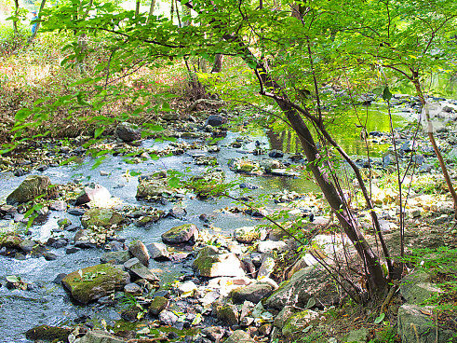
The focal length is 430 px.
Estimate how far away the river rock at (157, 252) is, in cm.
574.6
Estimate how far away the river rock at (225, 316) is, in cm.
435.2
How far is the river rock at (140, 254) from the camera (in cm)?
572.5
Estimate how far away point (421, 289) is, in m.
3.209
